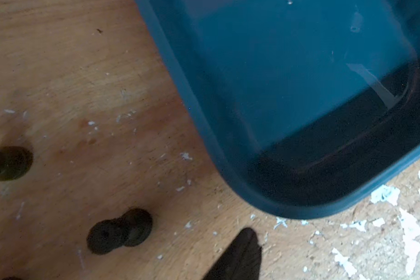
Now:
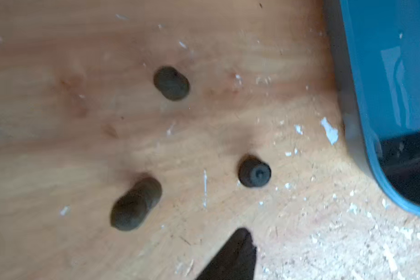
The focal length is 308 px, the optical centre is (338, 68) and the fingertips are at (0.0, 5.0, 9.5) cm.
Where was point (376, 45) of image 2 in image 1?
[254, 25]
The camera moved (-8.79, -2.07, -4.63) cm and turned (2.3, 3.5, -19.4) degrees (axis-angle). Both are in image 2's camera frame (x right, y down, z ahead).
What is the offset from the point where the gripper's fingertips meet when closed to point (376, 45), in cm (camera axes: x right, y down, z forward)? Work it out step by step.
Same point in image 1: (254, 25)
Lens distortion: small
Corrected for the turn = (254, 25) rotated by (-2.3, -3.5, 19.4) degrees = (252, 8)
Parallax in x = 252 − 376 = -124 px
Pixels from centre = 252 − 338 = -86 px
Depth = (focal length × move right − pixels from centre × move ahead) ÷ parallax = (308 × (-8.79) − (-86) × (-4.63)) ÷ (-124) = (-2707.32 − 398.18) ÷ (-124) = -3105.5 ÷ (-124) = 25.0 cm
Right of the camera ≈ 3.0 cm
Down from the camera ≈ -1.7 cm
Offset = (right, down, depth) − fingertips = (3.0, -1.7, 25.0) − (0.0, 5.0, 9.5) = (3.0, -6.7, 15.5) cm
Between the fingers? no
